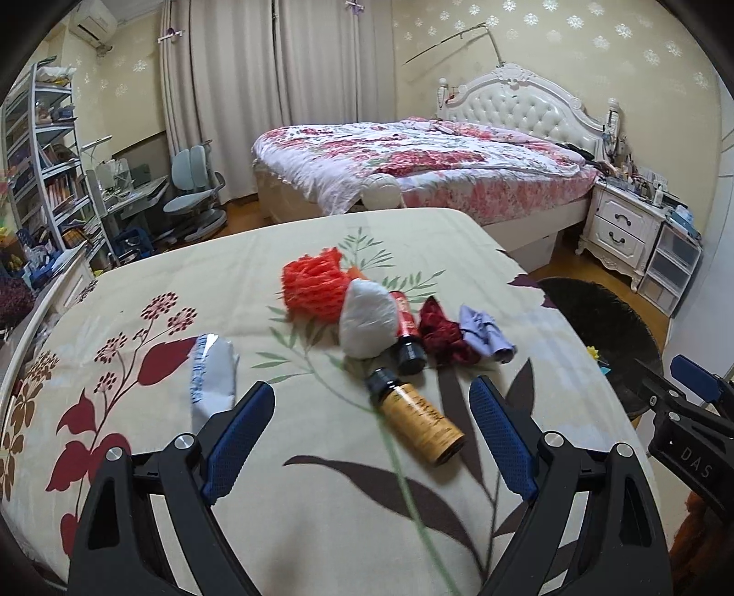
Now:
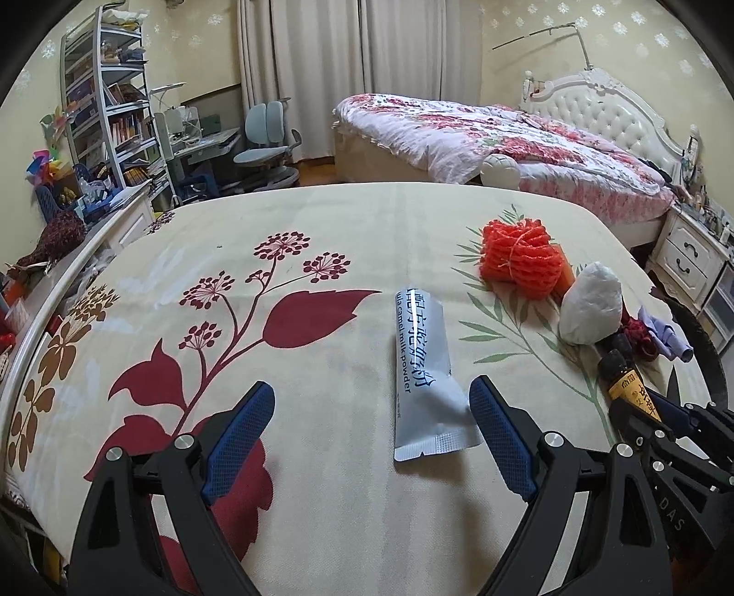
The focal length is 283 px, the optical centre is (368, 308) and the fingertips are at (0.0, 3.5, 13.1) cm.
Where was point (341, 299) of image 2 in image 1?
[183, 345]
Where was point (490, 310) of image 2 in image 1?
[286, 338]
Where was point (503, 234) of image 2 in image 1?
[289, 272]
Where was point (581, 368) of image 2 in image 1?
[365, 381]
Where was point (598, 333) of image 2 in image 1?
[368, 347]
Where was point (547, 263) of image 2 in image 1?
[322, 289]
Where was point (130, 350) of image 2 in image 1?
[67, 398]
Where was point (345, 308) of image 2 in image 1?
[183, 352]
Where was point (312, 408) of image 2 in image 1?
[155, 426]
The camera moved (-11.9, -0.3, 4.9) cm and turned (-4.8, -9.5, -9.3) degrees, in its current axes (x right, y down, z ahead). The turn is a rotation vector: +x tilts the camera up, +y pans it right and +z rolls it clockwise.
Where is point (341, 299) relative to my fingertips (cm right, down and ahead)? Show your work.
In image 1: (183, 345)
Lens distortion: too large to triangulate
Depth ≈ 20.3 cm
Right of the camera = (x − centre x) × depth ÷ focal length = (341 − 368) × 20.3 ÷ 283 = -1.9 cm
Down from the camera = (y − centre y) × depth ÷ focal length = (299 − 308) × 20.3 ÷ 283 = -0.6 cm
From the fingertips = (right, down, depth) − fingertips = (-1.9, -0.6, 20.3) − (0.0, 3.5, 13.1) = (-1.9, -4.1, 7.2) cm
If I closed now, would that point be between the fingertips? no
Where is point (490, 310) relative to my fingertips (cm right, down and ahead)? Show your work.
In image 1: (286, 338)
Lens distortion: too large to triangulate
Depth ≈ 18.9 cm
Right of the camera ≈ 8.7 cm
Down from the camera ≈ 0.2 cm
From the fingertips = (right, down, depth) − fingertips = (8.7, 0.2, 18.9) − (0.0, 3.5, 13.1) = (8.7, -3.3, 5.8) cm
If I closed now, would that point be between the fingertips? no
